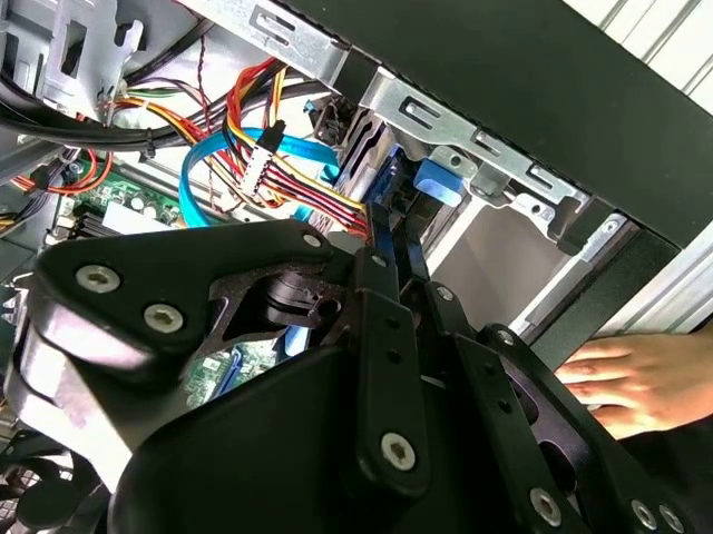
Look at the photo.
Please tell me the depth of the point at (287,421) as seen from the camera. In meters, please. Tell me briefly.
Answer:
Roughly 0.071 m from the viewpoint.
What is the direct line distance between the point at (333,488) and the point at (130,368) in meters? Tell me briefly.
Answer:
I get 0.036 m.
What's the range from the camera to the point at (132,302) in meters? Tell me briefly.
Answer:
I'd estimate 0.070 m.
How distant is the point at (287,421) from the point at (406,465) in meters? Tell me briefly.
Answer:
Estimated: 0.020 m.
